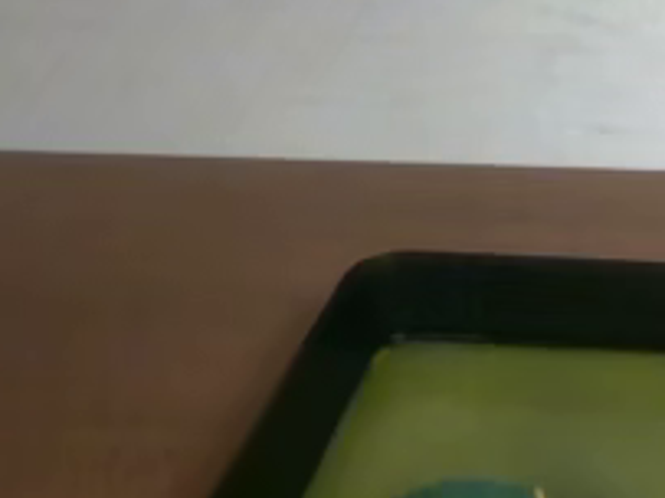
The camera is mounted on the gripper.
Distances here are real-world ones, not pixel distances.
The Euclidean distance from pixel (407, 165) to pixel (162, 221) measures 5.6 inches.
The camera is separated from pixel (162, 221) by 24.2 inches.
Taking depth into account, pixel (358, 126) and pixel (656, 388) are 11.6 inches apart.
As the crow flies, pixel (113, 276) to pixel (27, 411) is 4.4 inches.
